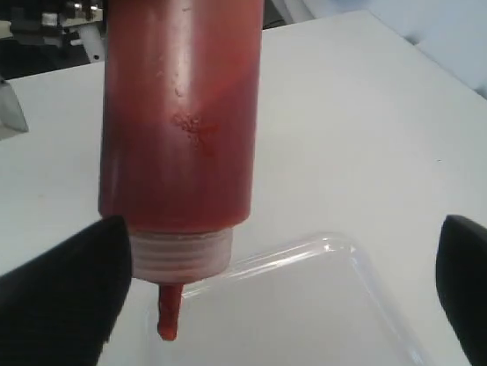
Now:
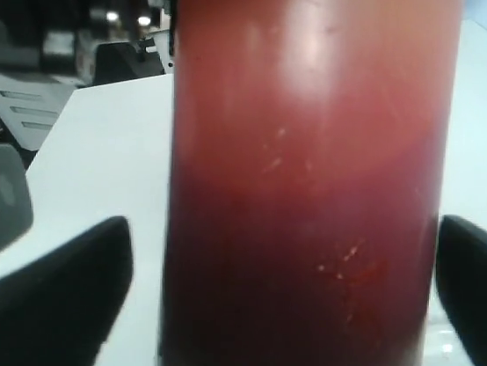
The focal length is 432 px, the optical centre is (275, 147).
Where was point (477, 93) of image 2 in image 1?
[366, 70]
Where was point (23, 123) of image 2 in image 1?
out of view
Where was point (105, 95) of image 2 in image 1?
[34, 86]
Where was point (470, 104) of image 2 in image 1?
[360, 78]
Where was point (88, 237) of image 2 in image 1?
on the gripper
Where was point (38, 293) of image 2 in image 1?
on the gripper
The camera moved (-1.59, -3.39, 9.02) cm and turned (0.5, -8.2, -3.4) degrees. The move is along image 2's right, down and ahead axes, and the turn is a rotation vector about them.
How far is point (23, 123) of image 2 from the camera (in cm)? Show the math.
Match in image 1: out of view, so can't triangulate
Estimated depth ≈ 171.0 cm
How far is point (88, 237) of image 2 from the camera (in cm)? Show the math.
Match in image 1: it moves with the camera, so can't triangulate
Estimated depth ≈ 10.8 cm
